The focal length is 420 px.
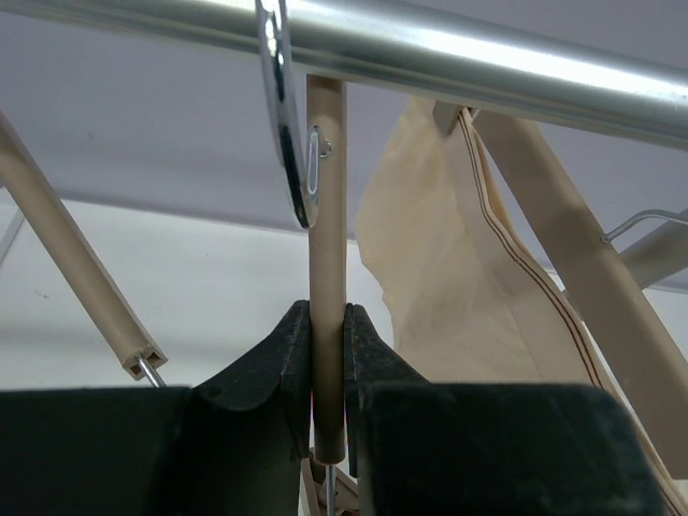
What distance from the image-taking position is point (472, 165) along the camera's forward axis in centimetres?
25.0

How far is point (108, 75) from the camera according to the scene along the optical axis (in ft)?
1.214

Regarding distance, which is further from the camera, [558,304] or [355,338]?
[558,304]

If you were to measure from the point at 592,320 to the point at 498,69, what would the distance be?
0.410 feet

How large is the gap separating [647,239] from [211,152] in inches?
15.87

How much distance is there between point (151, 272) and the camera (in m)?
0.523

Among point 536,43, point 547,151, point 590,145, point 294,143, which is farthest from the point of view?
point 590,145

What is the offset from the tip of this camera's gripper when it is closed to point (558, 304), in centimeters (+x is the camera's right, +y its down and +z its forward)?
(11.0, 0.4, 5.6)

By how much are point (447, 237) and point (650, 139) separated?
0.616 ft

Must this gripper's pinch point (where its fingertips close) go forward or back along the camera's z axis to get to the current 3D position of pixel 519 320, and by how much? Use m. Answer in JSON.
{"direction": "forward", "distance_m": 0.085}

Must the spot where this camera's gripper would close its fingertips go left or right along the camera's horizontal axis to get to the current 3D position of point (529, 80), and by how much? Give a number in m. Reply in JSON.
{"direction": "right", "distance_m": 0.049}

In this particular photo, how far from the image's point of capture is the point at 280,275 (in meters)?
0.555

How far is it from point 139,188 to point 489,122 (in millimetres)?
439

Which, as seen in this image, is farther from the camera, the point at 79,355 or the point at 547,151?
the point at 79,355

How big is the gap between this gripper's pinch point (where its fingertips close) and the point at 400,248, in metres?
0.241

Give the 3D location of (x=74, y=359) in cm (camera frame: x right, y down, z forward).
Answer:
(-30.3, 10.6, 46.4)

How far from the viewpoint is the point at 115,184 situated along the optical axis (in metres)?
0.507

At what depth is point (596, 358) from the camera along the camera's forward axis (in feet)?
0.614

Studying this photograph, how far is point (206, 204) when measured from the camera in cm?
53.6

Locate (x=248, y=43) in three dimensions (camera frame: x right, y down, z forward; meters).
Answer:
(-0.021, -0.048, 0.091)

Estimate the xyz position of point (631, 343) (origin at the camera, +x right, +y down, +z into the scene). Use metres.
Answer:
(0.111, 0.031, 0.162)

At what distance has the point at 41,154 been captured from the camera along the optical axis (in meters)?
0.466

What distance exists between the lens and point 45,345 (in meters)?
0.464

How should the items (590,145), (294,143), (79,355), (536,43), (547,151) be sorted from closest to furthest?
(294,143) < (536,43) < (547,151) < (590,145) < (79,355)

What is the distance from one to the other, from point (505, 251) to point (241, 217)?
0.398 meters

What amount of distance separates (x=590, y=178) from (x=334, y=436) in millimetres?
444

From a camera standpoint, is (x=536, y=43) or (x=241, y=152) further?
(x=241, y=152)
